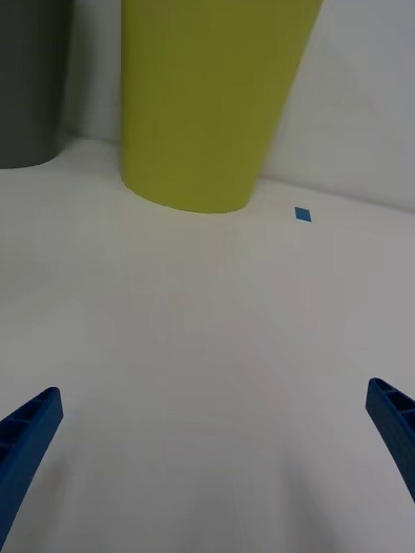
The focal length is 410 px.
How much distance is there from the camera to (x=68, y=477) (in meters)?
0.180

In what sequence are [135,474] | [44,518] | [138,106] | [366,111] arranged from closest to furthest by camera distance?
[44,518] → [135,474] → [138,106] → [366,111]

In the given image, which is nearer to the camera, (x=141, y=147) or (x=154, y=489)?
(x=154, y=489)

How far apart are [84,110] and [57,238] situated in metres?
0.297

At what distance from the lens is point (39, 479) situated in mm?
177

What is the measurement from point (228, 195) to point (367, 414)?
274mm

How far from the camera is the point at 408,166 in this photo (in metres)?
0.573

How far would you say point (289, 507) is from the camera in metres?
0.188

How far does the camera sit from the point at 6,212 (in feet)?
1.181

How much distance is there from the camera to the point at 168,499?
18.1 cm

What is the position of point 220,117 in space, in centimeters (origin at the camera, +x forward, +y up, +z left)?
(38.8, 15.1, -1.2)

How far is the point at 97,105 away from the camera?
55.7cm

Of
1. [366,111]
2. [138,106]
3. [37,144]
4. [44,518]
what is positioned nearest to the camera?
[44,518]

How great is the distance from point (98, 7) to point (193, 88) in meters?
0.234

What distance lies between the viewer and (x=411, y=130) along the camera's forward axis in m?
0.547

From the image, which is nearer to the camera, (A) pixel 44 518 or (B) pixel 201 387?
(A) pixel 44 518

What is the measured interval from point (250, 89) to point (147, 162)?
125mm

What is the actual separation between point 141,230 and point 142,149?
0.096 metres

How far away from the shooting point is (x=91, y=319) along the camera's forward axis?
10.59 inches

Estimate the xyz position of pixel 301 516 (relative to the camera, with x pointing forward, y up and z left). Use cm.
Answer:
(18.6, -10.9, -4.3)

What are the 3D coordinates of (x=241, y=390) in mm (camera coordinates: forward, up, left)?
(243, -67, -20)

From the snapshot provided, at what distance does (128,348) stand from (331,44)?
0.461 m

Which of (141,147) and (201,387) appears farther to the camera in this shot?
(141,147)
